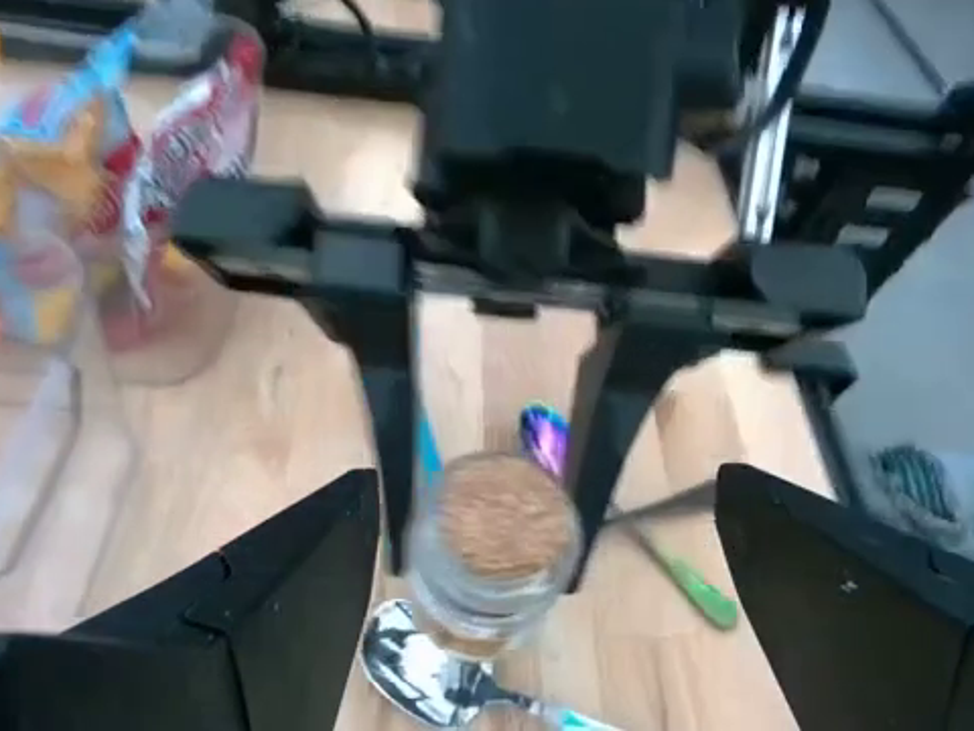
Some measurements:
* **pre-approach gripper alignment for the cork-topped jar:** Left 7 mm, then down 28 mm.
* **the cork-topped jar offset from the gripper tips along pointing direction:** 30 mm.
